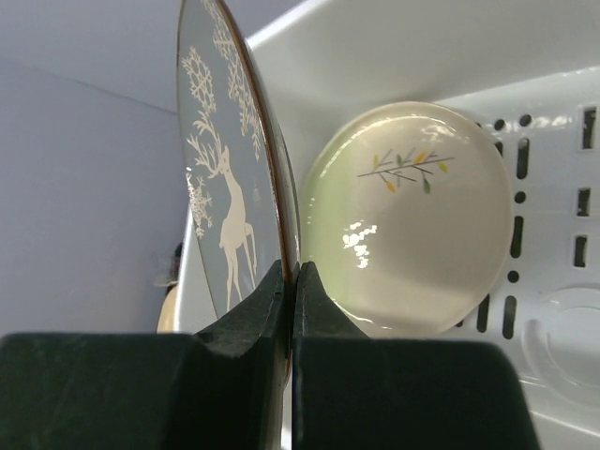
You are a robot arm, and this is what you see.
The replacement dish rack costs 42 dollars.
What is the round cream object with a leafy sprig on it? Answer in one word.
Plate
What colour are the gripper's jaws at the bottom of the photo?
The gripper's jaws are black.
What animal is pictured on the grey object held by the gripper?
It shows a pale deer with branching antlers.
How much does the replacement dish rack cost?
The replacement dish rack costs 42 dollars.
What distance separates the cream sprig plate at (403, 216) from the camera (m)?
around 0.316 m
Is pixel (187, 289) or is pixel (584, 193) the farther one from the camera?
pixel (187, 289)
